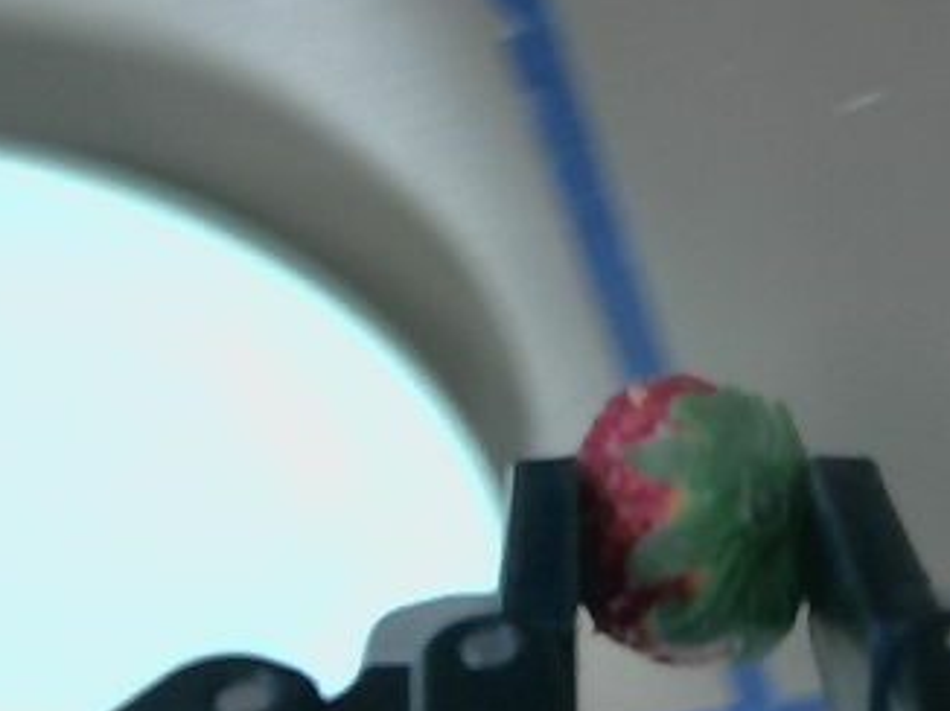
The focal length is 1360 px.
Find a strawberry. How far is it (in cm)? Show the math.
Position in the image: (689, 464)
Opposite edges: (692, 377), (692, 662)
Span in pixels = 662 - 377 = 285 px
Physical span ≈ 3.1 cm
Distance = focal length × physical span / span in pixels = 1360 × 3.1 / 285 = 14.8 cm
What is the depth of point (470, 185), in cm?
23.4
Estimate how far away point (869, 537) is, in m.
0.133
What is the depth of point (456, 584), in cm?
26.6
